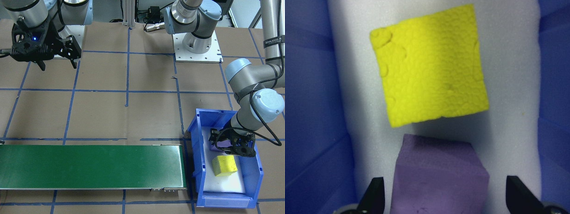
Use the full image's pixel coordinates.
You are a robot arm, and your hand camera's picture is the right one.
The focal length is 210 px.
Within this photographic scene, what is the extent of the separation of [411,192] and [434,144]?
0.049m

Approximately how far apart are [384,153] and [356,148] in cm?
2.6

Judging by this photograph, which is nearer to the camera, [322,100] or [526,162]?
[322,100]

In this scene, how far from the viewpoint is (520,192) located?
120 millimetres

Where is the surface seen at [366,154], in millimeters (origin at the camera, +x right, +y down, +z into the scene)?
(-54, 42, 191)

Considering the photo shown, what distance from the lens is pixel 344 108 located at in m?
0.185

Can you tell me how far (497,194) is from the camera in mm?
198

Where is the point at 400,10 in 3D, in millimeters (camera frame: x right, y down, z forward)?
(-22, -76, 170)

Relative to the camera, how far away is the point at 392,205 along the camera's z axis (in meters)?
0.141

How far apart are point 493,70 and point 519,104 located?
3.7cm

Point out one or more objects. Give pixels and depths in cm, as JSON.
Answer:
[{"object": "yellow block", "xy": [433, 85], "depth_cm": 12.1}, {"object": "purple block", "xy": [439, 177], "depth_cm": 13.7}]

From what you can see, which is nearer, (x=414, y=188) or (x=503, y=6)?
(x=414, y=188)

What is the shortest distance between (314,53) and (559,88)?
0.597ft

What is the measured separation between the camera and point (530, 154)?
7.50 inches

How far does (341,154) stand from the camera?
0.575ft

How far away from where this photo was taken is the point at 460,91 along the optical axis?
0.121 meters

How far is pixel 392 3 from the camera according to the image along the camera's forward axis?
170 millimetres

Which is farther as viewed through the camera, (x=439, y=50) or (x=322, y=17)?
(x=322, y=17)
